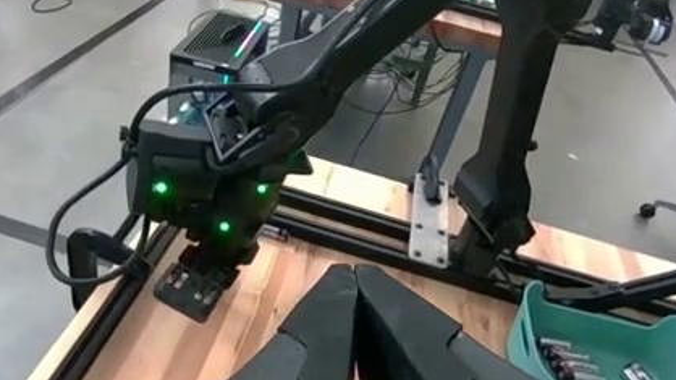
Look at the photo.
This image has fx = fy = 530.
Compute the depth of the surface at (96,152) in camera coordinates. [m] Answer in JSON. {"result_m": 2.04}
How far away does the surface at (62,88) sit from the point where this was shot (m)? Answer in JSON. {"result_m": 2.35}
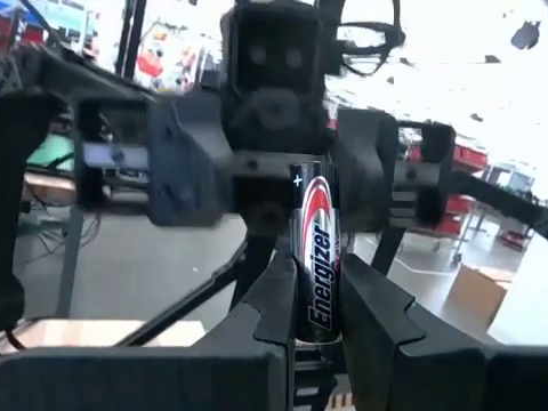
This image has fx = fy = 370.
Compute the depth of the surface at (501,164) in camera coordinates. [m] Answer in JSON. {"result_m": 3.93}
How far away does the surface at (175,103) sit from the point where this was shot (m)? Answer in JSON. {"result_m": 0.16}
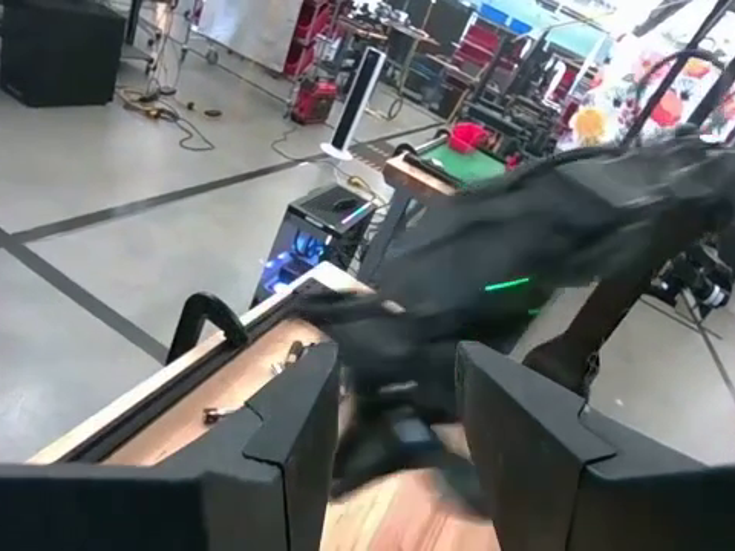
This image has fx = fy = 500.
Compute the depth of the surface at (288,423) in camera coordinates. [m] Answer in JSON. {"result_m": 0.07}
How far away does the surface at (648,398) sit from the point where this was shot (m)? Answer in JSON. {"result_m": 2.86}
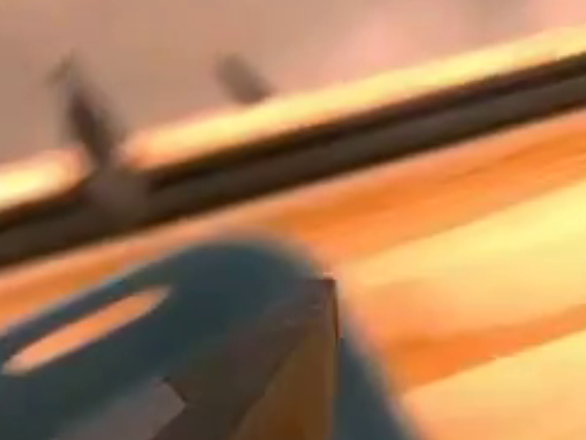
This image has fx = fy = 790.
Compute the depth of the surface at (565,156) in camera coordinates. [m] Answer in JSON. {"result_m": 0.34}
How far away does the surface at (404,351) sit from the point where this was shot (m)? Answer in JSON. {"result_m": 0.31}
